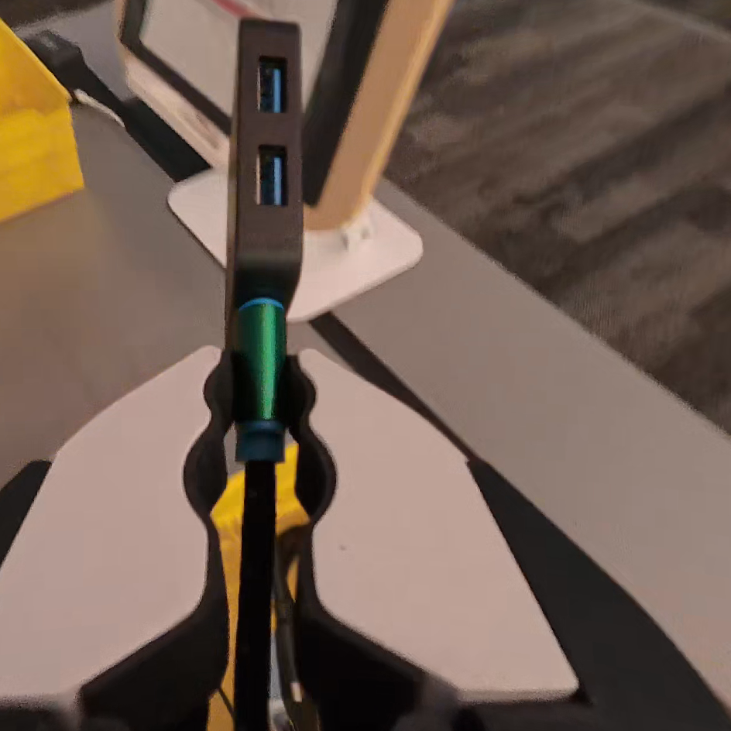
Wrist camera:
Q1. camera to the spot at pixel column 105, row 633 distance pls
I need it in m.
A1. 0.065 m

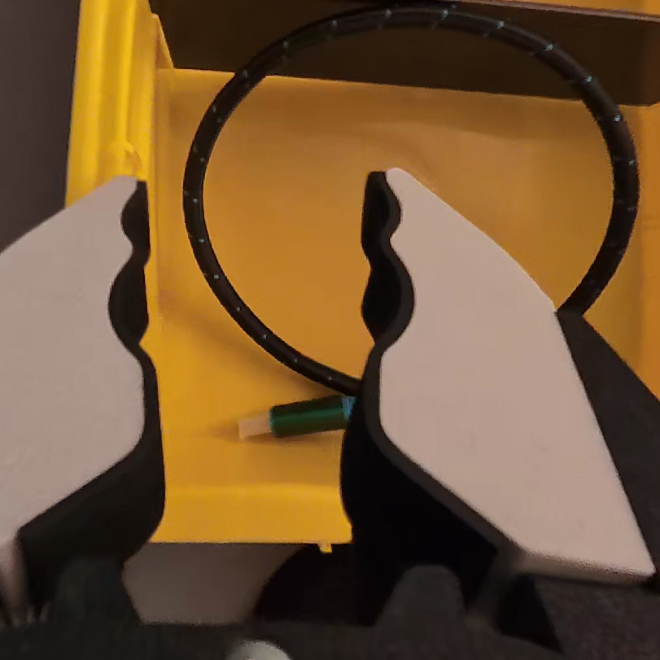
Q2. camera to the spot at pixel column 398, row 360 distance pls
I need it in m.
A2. 0.086 m

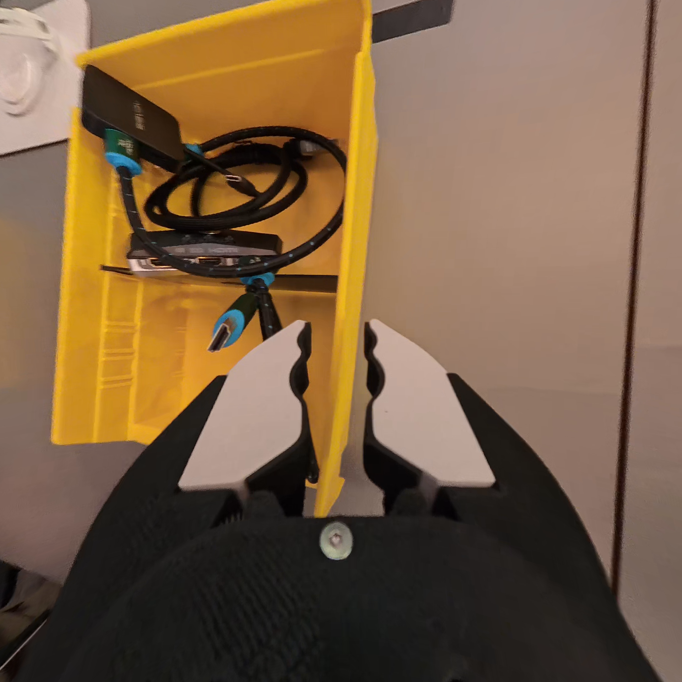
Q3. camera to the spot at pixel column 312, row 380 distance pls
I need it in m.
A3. 0.260 m

